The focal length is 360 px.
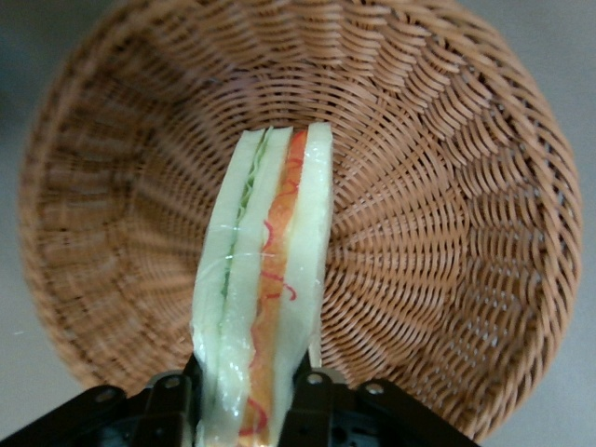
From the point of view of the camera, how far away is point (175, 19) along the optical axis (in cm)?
17.2

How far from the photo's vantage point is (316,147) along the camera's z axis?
6.87 inches

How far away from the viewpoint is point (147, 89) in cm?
19.8

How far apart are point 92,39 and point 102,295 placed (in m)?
0.152

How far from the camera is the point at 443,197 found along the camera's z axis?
0.693 feet

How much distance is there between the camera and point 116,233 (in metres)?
0.236

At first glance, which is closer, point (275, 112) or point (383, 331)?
point (275, 112)

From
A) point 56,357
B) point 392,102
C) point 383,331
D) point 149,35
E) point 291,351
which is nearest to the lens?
point 291,351

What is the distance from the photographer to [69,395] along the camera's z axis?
29.3 centimetres

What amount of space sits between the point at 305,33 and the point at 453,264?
0.157 meters

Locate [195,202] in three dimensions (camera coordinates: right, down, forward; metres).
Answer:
(-0.068, -0.016, 0.231)

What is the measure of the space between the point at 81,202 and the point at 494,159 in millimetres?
233

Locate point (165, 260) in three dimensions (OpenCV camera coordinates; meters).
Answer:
(-0.091, 0.022, 0.242)

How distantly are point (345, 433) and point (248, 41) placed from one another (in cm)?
18.5

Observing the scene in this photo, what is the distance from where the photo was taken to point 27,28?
0.224 m

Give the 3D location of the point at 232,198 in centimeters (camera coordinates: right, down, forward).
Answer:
(-3.1, -1.3, 16.3)

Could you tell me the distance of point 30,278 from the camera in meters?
0.208

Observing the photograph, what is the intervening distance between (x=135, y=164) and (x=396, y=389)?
19.6 cm

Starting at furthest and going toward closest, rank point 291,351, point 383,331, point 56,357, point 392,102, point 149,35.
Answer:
point 56,357 > point 383,331 > point 392,102 > point 149,35 > point 291,351

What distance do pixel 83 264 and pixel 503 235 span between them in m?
0.249

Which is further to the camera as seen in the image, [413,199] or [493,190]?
[413,199]

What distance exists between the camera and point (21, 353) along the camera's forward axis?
0.287 metres
